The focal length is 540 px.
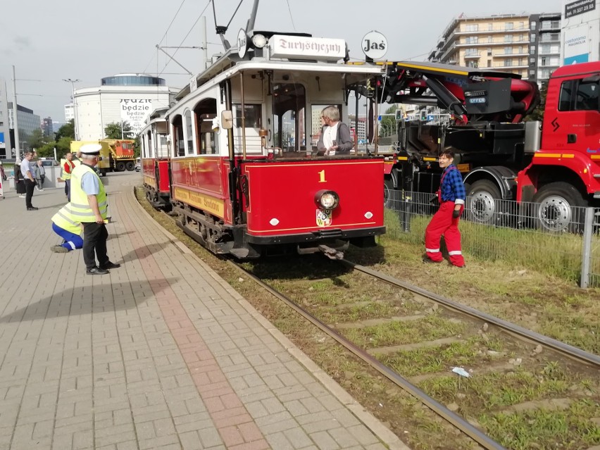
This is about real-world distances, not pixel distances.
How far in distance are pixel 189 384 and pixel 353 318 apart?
90.5 inches

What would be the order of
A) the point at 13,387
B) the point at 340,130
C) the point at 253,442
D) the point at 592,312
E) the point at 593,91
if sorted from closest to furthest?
the point at 253,442, the point at 13,387, the point at 592,312, the point at 340,130, the point at 593,91

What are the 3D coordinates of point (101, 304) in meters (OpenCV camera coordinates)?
(-2.32, 0.93, 6.27)

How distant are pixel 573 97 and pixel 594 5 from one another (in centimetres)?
2536

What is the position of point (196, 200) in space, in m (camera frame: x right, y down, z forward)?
(-1.87, -0.45, 9.75)

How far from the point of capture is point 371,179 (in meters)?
7.28

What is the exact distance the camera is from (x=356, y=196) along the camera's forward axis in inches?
283

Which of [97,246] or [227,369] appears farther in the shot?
[97,246]

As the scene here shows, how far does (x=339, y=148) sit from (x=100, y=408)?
15.5 ft

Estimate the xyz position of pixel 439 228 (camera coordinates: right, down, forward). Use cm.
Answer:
(213, 5, 817)

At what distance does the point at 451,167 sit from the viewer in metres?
8.16

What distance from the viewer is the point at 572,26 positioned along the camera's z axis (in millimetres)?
31141

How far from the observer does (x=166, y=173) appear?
589 inches

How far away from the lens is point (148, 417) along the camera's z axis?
3609mm

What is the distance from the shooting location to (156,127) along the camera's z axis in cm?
1530

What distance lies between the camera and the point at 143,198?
22719 millimetres

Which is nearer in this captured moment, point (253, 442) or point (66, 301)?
point (253, 442)

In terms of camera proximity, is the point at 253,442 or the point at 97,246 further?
the point at 97,246

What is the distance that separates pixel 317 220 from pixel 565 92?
5751 millimetres

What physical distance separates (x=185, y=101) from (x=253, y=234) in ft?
12.8

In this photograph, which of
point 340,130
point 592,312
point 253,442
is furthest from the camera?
point 340,130

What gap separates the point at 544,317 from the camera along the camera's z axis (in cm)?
577

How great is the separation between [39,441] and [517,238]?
6707 mm
